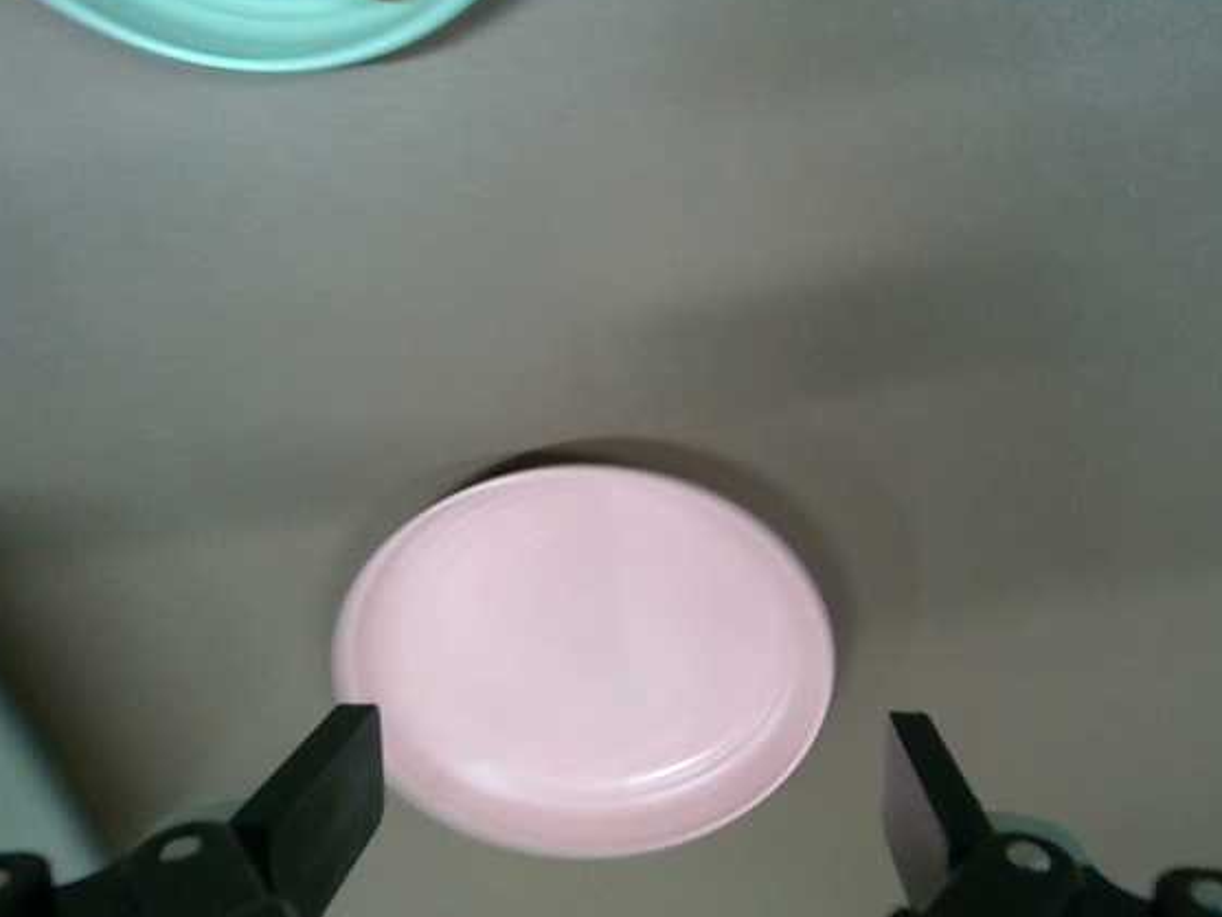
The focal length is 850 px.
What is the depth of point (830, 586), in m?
0.357
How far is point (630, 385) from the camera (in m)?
0.316
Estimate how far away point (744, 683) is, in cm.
37.2
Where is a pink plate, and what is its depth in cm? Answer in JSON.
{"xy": [591, 650], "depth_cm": 36.4}
